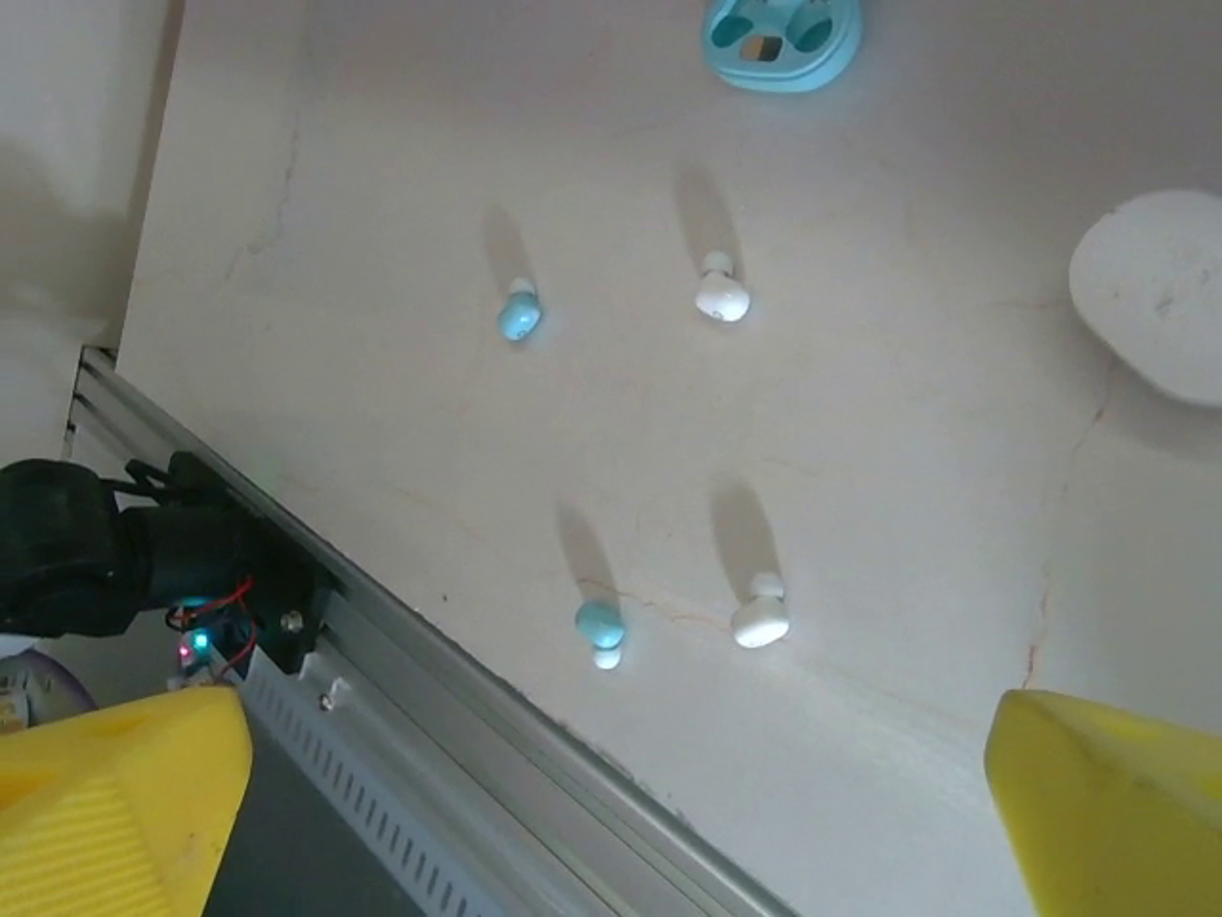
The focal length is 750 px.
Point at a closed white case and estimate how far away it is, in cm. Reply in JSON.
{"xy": [1156, 316], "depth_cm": 18.6}
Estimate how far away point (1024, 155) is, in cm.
22.8
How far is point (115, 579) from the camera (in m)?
0.39
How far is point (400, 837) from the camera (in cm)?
38.7
